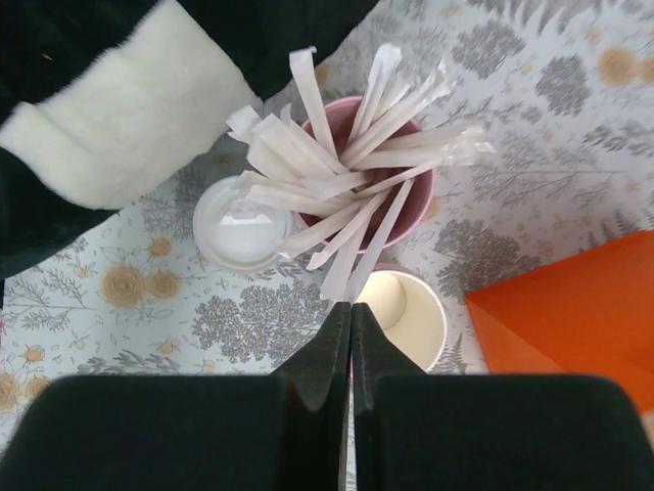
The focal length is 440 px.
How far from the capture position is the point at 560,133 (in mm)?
444

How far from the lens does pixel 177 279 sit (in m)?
0.466

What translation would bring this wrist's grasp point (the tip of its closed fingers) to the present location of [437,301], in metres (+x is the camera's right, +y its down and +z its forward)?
(0.072, 0.020, 0.167)

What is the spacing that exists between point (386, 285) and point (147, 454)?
40.0 cm

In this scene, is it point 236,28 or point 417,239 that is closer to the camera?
point 236,28

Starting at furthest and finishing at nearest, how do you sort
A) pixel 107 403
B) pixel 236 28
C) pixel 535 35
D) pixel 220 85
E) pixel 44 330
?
pixel 44 330 → pixel 535 35 → pixel 220 85 → pixel 236 28 → pixel 107 403

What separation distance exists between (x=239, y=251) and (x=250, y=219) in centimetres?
3.3

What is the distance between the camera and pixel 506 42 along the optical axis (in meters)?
0.439

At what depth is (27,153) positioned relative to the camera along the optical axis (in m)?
0.277

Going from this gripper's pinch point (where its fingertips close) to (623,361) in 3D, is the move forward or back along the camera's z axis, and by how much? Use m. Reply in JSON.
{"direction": "forward", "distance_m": 0.088}

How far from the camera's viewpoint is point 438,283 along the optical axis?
459mm

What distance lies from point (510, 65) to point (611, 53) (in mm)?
110

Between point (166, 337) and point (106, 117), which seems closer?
point (106, 117)

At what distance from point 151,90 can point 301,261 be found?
233mm

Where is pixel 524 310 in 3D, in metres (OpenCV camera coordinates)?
(0.168, 0.055, 0.359)

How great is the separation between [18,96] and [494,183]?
0.396 m

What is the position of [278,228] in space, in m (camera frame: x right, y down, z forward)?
(-0.046, -0.016, 0.433)

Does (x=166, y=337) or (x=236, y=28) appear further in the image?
(x=166, y=337)

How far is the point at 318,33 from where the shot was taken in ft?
0.999

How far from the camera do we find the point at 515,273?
17.95 inches

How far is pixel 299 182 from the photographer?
0.278 metres

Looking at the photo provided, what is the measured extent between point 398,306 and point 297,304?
10.7 cm

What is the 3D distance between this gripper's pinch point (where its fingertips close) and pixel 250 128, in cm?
12.9

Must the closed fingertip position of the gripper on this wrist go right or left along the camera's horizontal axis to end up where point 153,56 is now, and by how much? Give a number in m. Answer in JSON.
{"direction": "left", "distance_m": 0.107}

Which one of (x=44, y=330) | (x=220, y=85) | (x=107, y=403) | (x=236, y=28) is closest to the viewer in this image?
(x=107, y=403)

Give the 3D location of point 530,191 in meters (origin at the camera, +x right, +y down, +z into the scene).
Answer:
(0.216, -0.057, 0.449)

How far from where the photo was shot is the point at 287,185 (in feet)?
0.879
